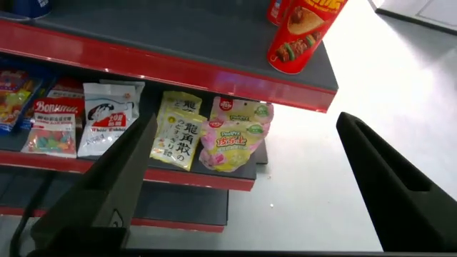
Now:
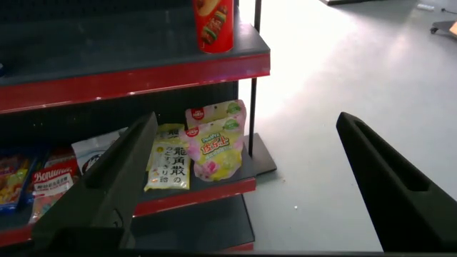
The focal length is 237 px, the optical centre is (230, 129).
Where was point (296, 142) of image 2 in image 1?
[294, 144]
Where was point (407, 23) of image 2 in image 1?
[439, 61]
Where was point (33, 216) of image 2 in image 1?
[28, 145]
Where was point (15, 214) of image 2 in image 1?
[9, 137]
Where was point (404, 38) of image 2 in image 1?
[432, 76]
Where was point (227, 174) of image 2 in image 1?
[230, 169]
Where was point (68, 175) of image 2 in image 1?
[72, 116]
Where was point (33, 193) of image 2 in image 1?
[31, 120]
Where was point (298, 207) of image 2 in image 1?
[275, 205]
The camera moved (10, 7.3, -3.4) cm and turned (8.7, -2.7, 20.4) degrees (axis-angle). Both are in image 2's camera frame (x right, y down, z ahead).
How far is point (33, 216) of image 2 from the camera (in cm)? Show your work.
In image 1: (28, 145)
Lens distortion: small
Corrected for the turn = (28, 145) rotated by (-8.7, 2.7, -20.4) degrees = (62, 249)
Parallax in y = 249 − 216 = 33 px
Pixels from centre = 249 − 129 = 120 px
Depth = (focal length × move down − pixels from centre × move ahead) / parallax = (237 × 7.3 − 120 × (-3.4)) / 33 = (1730.1 − (-408)) / 33 = 2138.1 / 33 = 64.8 cm
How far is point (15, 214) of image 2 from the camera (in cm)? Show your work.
In image 1: (9, 137)
Lens distortion: small
Corrected for the turn = (9, 137) rotated by (-8.7, 2.7, -20.4) degrees = (43, 247)
Parallax in y = 247 − 214 = 33 px
Pixels from centre = 247 − 129 = 118 px
Depth = (focal length × move down − pixels from centre × move ahead) / parallax = (237 × 7.3 − 118 × (-3.4)) / 33 = (1730.1 − (-401.2)) / 33 = 2131.3 / 33 = 64.6 cm
